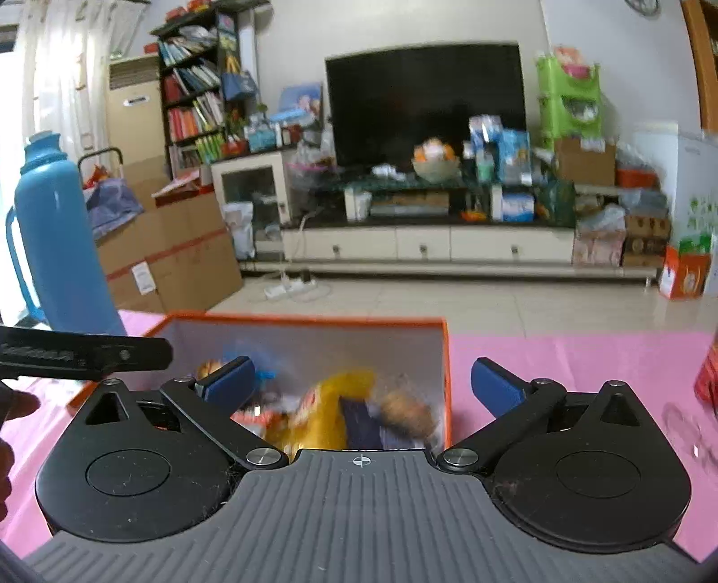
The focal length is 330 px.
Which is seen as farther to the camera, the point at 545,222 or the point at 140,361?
the point at 545,222

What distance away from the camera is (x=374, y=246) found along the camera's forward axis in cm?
153.7

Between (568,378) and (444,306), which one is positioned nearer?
(568,378)

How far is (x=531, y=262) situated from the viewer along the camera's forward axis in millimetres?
1368

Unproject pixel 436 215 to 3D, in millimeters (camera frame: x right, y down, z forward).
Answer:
(318, -313, 1488)

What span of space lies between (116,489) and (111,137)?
2725 mm

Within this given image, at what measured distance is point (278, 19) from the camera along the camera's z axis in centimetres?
174.9

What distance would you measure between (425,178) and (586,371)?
1.280 metres

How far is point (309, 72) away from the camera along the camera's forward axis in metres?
1.880

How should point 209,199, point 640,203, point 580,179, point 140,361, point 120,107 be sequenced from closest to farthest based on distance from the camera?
point 140,361, point 640,203, point 580,179, point 209,199, point 120,107

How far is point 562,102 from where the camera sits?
1.304 metres

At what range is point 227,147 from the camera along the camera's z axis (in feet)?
5.529

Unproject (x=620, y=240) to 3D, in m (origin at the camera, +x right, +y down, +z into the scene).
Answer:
(1.142, -0.195, 1.182)

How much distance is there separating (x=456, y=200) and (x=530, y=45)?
3.894 feet

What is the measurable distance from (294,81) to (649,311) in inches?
95.69

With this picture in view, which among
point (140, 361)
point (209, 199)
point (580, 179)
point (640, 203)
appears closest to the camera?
point (140, 361)

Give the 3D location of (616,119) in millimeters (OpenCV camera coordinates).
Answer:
(1483, -972, 1394)

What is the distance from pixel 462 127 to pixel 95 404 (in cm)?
172.9

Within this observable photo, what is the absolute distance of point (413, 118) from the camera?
61.06 inches

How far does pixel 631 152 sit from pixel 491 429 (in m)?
1.797

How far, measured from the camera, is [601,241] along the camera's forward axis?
1.215 meters

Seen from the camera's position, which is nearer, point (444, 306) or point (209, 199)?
point (444, 306)

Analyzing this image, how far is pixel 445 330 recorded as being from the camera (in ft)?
0.838
